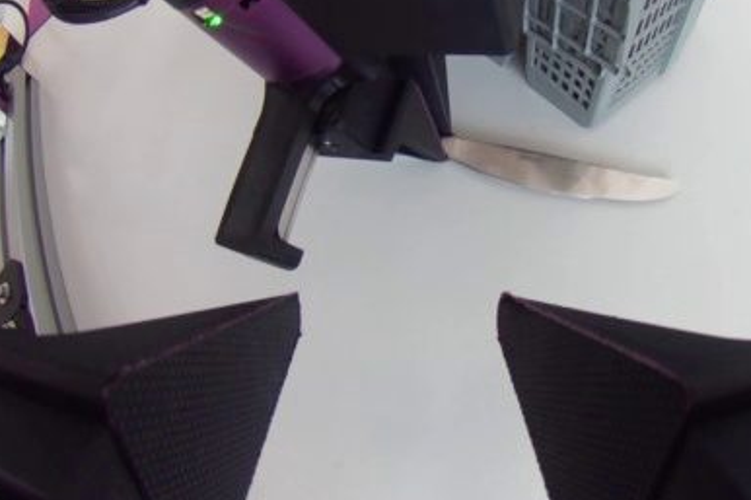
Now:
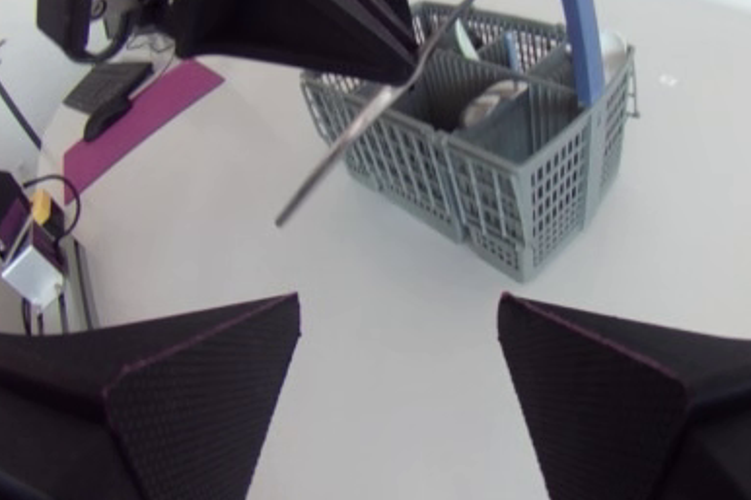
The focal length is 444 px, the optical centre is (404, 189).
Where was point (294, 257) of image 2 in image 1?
hidden
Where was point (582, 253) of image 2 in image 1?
[660, 104]
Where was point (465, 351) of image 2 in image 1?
[511, 207]
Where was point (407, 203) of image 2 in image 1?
hidden
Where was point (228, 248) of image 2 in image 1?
[199, 62]
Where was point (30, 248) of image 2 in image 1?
out of view
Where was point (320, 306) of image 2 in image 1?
hidden
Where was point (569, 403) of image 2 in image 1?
on the gripper
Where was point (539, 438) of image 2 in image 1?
on the gripper
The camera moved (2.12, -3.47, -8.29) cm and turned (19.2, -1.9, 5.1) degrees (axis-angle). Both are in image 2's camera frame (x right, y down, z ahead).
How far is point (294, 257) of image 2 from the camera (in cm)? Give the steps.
In image 1: hidden, so can't triangulate
Estimated depth ≈ 37.0 cm
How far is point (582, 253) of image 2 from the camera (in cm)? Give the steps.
In image 1: (660, 104)
Lens distortion: too large to triangulate
Estimated depth ≈ 30.2 cm
